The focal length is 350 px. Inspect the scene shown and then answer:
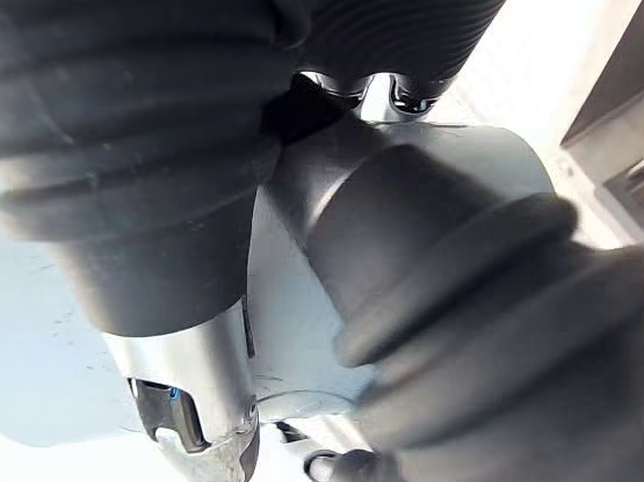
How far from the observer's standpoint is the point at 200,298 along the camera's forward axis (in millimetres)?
61

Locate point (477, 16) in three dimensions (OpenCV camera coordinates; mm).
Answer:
(32, -47, 78)

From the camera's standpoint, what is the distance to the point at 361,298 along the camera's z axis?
0.234 feet

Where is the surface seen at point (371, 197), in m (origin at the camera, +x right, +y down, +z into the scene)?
(0.010, -0.009, 0.073)

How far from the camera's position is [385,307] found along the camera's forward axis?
0.067m

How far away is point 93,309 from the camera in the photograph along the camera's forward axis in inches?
2.31

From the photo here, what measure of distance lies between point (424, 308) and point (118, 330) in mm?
56

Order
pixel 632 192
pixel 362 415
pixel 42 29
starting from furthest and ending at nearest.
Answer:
1. pixel 632 192
2. pixel 362 415
3. pixel 42 29

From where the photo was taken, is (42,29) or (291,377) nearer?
(42,29)

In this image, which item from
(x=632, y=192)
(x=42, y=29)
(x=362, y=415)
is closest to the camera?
(x=42, y=29)

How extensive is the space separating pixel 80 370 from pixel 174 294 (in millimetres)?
43

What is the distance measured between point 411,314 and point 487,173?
0.065m

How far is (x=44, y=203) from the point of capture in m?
0.045

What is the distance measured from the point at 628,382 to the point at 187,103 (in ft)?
0.257

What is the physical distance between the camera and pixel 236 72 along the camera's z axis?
47 millimetres

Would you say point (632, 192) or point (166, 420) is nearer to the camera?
point (166, 420)

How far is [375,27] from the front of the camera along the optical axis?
0.232 ft

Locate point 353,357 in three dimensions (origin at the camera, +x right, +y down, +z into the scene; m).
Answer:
(0.006, 0.024, 0.071)

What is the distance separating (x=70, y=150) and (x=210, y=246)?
2.3 cm

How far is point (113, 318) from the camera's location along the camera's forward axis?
5.9cm

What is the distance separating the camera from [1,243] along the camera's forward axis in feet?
0.241

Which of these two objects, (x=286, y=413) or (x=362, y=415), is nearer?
(x=362, y=415)
